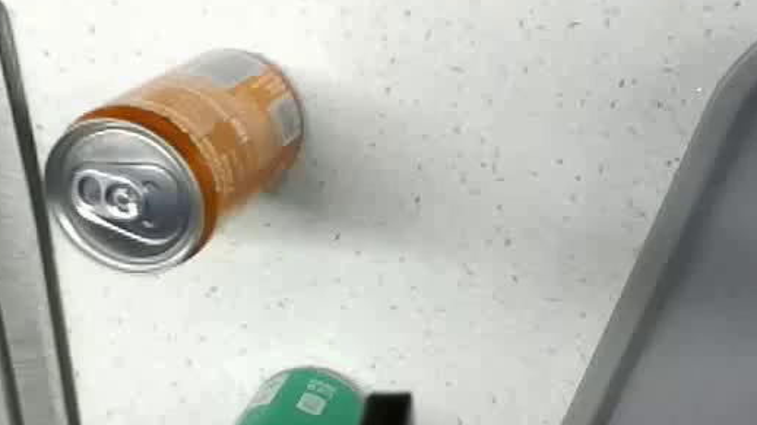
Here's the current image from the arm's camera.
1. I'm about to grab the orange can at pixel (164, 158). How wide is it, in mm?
50 mm
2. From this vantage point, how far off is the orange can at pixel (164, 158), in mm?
340 mm
